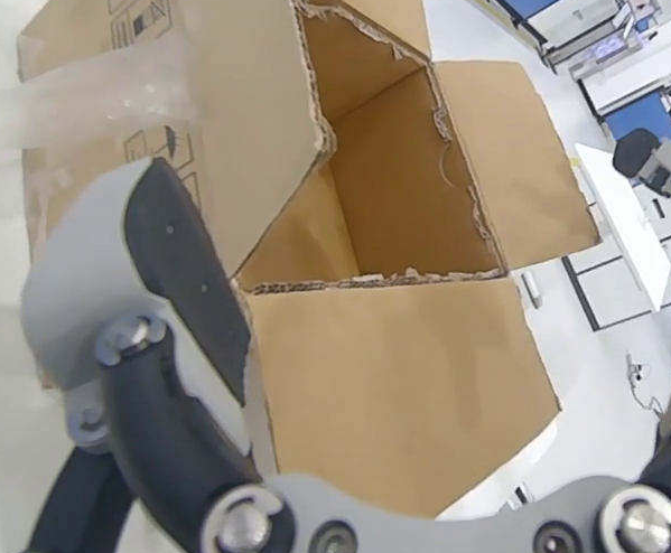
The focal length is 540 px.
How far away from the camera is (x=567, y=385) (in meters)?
2.573

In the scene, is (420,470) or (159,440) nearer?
(159,440)

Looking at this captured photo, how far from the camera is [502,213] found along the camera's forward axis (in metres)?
0.492

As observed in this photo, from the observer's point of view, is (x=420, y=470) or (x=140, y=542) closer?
(x=420, y=470)

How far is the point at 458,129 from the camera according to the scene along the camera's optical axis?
1.634 feet

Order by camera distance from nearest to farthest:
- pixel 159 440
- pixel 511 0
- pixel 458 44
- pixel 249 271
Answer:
pixel 159 440
pixel 249 271
pixel 458 44
pixel 511 0

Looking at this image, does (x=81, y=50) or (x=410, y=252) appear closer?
(x=81, y=50)

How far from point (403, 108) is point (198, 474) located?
1.629 ft

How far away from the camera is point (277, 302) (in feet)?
0.829

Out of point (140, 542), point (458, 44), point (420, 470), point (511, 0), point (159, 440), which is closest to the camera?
point (159, 440)

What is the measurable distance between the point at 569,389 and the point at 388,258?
2.355 m

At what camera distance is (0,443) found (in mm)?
317

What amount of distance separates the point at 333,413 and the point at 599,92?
6341 mm

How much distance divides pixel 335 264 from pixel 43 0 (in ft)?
1.062

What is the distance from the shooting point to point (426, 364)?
1.051 ft

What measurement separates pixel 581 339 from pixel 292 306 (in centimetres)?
301.3

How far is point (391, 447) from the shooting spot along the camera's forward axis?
277mm

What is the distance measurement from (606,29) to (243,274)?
6023 millimetres

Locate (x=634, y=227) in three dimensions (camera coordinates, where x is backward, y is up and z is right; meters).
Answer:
(-1.809, 0.158, 1.087)

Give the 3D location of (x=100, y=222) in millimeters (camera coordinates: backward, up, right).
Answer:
(-92, 9, -37)

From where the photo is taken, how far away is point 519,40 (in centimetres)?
460.0

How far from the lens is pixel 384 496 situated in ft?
0.865

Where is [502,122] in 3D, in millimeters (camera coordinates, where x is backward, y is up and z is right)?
(-517, 156, 169)
